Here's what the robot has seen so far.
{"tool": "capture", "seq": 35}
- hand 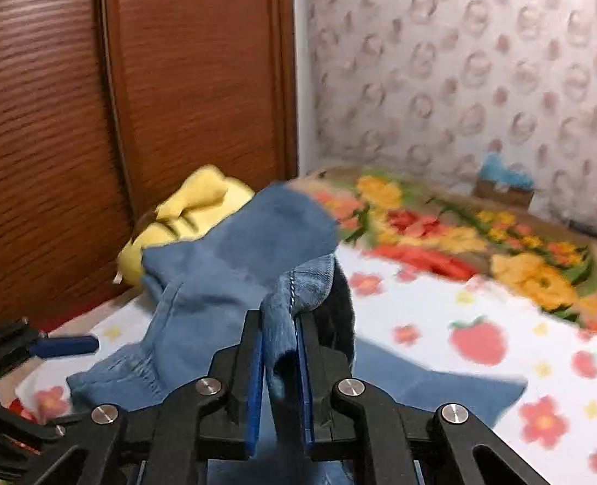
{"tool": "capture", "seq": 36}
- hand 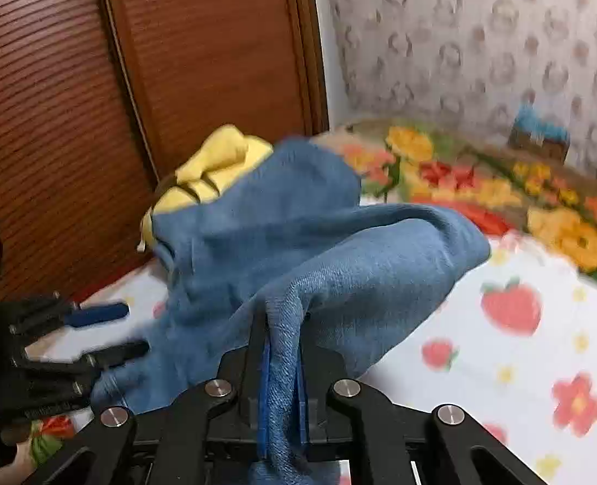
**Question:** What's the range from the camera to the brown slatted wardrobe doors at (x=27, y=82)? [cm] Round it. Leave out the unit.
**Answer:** 54

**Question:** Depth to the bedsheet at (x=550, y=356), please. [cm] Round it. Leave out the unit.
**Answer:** 28

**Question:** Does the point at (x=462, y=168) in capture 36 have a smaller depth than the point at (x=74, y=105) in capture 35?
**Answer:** no

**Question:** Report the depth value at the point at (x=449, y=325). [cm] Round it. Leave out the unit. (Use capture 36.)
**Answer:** 34

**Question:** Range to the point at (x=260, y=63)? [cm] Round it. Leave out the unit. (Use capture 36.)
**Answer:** 109

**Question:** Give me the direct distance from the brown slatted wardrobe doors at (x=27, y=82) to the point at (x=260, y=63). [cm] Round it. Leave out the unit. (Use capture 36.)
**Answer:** 79

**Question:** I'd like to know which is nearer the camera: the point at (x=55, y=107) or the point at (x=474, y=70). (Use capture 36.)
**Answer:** point at (x=55, y=107)

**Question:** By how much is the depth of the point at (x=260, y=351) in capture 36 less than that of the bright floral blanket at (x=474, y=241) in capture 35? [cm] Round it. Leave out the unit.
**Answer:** 101

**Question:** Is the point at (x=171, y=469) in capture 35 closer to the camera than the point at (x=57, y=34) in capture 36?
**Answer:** yes

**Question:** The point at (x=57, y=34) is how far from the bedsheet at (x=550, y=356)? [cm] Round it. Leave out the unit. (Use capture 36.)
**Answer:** 108

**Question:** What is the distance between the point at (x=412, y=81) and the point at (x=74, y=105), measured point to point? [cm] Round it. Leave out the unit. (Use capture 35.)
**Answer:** 192

